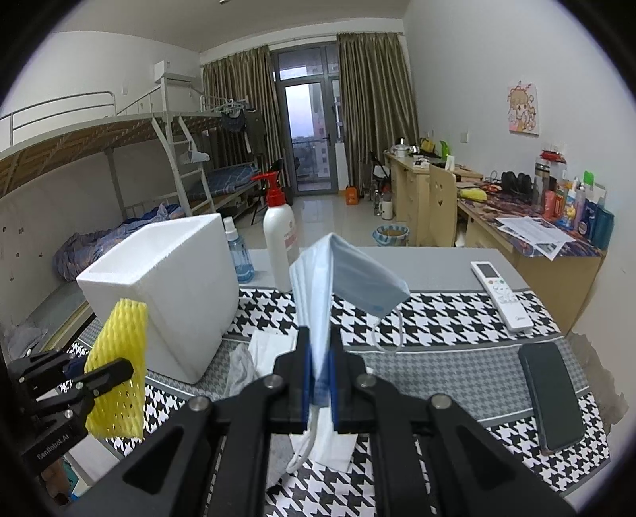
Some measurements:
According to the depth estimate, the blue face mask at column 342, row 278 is 16 cm from the camera.
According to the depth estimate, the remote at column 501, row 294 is 31 cm from the camera.
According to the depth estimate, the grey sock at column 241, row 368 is 22 cm from the camera.
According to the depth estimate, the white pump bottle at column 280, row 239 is 36 cm from the camera.
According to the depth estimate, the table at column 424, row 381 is 24 cm from the camera.
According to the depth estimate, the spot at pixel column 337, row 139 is 339 cm from the camera.
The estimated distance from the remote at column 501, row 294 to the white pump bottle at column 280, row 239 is 36 cm.
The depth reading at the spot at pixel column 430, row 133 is 244 cm.
